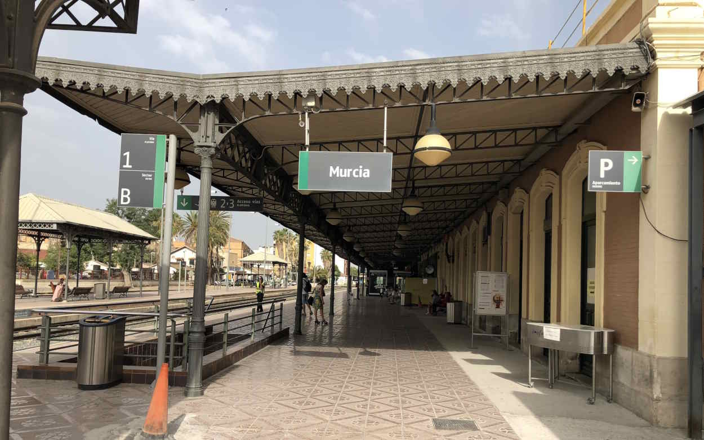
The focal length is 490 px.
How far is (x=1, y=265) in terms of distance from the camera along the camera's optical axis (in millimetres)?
2836

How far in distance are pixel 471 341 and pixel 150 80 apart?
11154 mm

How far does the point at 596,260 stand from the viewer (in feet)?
27.2

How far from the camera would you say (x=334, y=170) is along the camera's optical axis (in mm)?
7094

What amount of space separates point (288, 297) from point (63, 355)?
3129cm

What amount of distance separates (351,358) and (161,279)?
5.80m

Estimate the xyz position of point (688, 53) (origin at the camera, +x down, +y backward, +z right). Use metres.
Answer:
(-2.26, -6.62, 4.56)

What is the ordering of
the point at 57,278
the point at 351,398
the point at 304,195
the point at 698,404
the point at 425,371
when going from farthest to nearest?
the point at 57,278
the point at 304,195
the point at 425,371
the point at 351,398
the point at 698,404

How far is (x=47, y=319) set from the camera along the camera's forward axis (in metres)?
7.88

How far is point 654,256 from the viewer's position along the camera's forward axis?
6406 mm

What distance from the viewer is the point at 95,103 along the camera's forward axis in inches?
336

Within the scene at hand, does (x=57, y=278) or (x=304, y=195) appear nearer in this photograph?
(x=304, y=195)

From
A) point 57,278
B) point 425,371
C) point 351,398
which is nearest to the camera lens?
point 351,398

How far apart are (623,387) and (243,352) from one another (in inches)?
274

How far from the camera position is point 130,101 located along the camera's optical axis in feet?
26.6

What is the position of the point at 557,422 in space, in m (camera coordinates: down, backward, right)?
(2.59, -6.26, 2.63)

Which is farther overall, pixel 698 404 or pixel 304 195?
pixel 304 195

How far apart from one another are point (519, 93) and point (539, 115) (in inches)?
53.2

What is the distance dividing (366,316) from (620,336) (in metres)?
15.5

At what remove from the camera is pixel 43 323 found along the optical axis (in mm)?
8086

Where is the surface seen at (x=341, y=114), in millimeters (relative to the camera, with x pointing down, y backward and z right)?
(-1940, -9008, -202)

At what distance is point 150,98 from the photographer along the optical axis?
8133 mm
